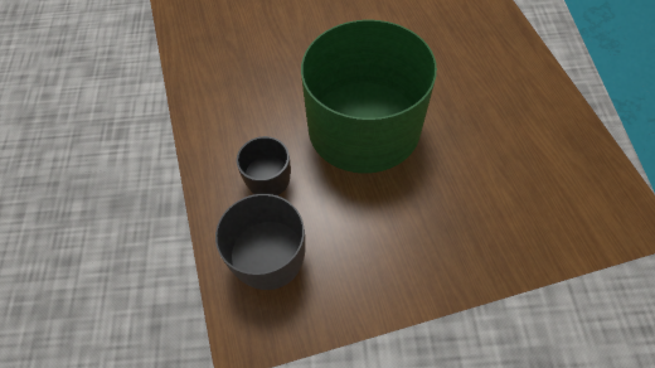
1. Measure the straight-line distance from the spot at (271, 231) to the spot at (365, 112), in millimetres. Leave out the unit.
148
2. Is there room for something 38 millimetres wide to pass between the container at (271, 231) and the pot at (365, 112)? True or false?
True.
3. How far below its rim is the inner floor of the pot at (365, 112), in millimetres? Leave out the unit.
70
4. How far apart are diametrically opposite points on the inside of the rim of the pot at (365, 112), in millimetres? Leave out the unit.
103
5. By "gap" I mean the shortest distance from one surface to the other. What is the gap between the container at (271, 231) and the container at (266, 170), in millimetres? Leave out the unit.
21
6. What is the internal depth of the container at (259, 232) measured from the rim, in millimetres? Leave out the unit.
38
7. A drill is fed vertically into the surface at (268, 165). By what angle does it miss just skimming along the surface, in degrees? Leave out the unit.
90
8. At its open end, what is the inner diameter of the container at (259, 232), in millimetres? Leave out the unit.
62
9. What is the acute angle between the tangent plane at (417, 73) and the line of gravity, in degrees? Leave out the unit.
1
